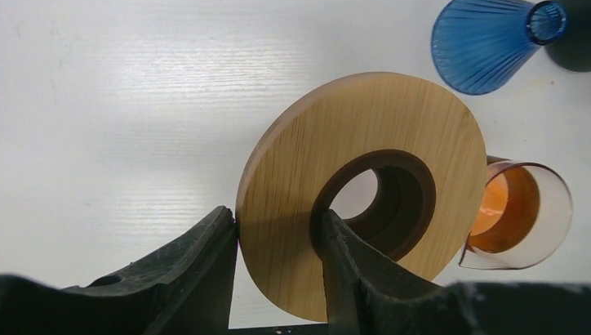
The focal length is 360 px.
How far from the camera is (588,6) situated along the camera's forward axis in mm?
301

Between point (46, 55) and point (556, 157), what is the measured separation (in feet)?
1.620

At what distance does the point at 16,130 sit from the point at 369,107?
0.319 m

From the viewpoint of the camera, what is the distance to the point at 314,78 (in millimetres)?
326

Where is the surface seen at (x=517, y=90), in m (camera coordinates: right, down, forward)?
(0.219, -0.076, 0.351)

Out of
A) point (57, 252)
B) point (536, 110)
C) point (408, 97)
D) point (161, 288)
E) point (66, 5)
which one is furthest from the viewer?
point (536, 110)

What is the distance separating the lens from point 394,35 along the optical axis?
32.9 cm

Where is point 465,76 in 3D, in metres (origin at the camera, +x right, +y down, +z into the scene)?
(0.161, -0.086, 0.338)

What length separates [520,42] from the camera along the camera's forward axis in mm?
286

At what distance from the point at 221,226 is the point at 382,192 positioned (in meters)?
0.087

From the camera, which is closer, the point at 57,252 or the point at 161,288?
the point at 161,288

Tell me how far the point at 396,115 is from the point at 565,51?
300mm

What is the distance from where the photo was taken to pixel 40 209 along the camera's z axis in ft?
1.035

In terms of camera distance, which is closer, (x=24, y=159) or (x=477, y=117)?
(x=24, y=159)

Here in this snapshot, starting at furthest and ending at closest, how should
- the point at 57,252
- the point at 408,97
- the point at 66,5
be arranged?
the point at 57,252
the point at 66,5
the point at 408,97

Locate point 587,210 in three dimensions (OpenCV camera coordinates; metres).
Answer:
(0.315, 0.046, 0.382)

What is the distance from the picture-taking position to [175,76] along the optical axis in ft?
1.022

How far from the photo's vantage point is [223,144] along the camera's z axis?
1.069 feet

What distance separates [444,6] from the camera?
330mm

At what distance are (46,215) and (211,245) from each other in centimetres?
29.7

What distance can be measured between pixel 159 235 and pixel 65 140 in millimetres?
118

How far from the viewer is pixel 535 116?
358mm
